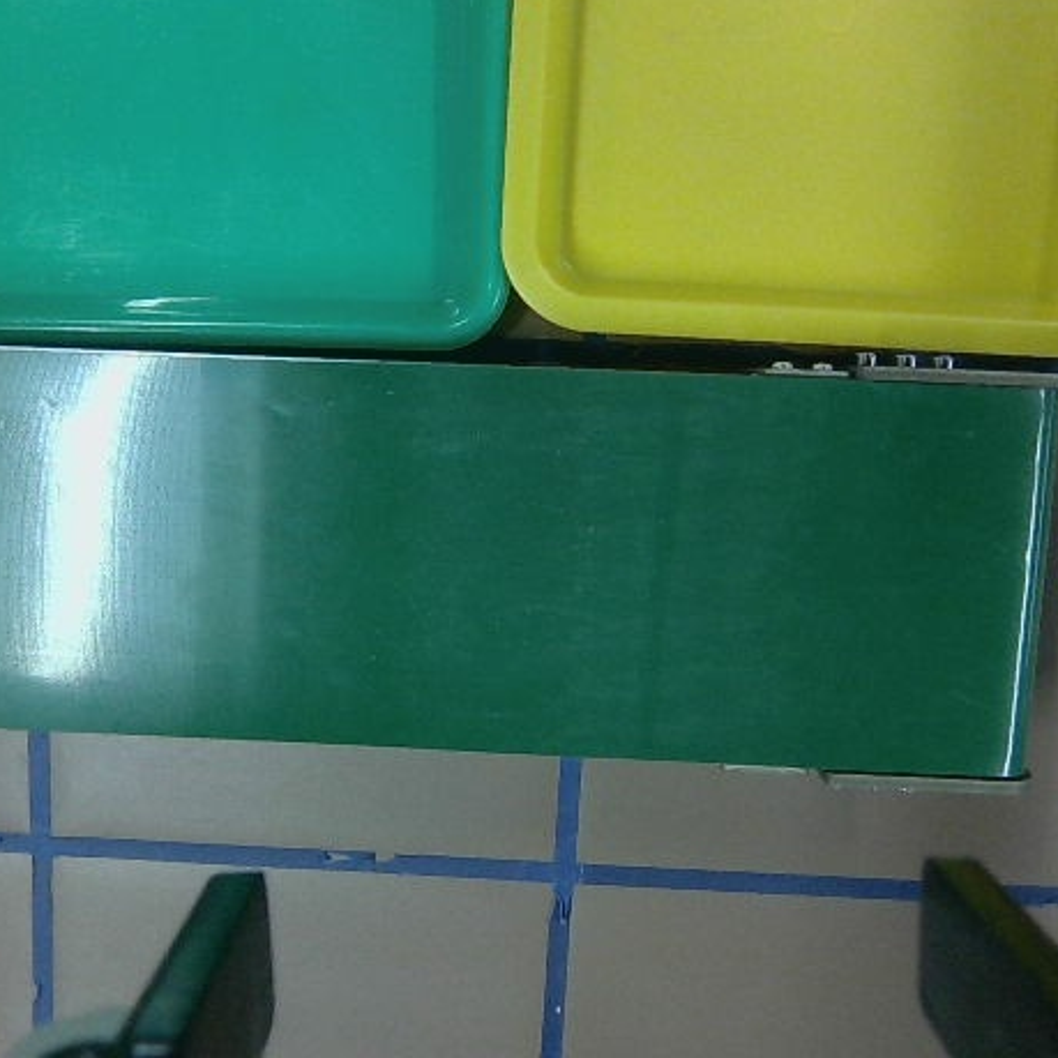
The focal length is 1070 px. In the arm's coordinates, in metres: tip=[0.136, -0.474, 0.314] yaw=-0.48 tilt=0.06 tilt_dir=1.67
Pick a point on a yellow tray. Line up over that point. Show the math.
Yellow tray: at (865, 148)
Going straight down, the gripper lands at: (564, 613)
Gap right in the image ~ 0.131 m
Gap up in the image ~ 0.186 m
Image right, in the arm's axes = (cos(yaw), sin(yaw)) = (cos(-0.48), sin(-0.48)) = (0.887, -0.462)
Image up, in the arm's axes = (-sin(yaw), cos(yaw)) = (0.462, 0.887)
Move = gap right * image right + gap up * image up = 0.131 * (0.887, -0.462) + 0.186 * (0.462, 0.887) = (0.202, 0.104) m
New position = tip + move = (0.136, -0.474) + (0.202, 0.104) = (0.338, -0.370) m
Length of the move = sqrt(0.202**2 + 0.104**2) = 0.227 m
Lined up before moving (within 0.02 m)? 0.227 >= 0.02, so no
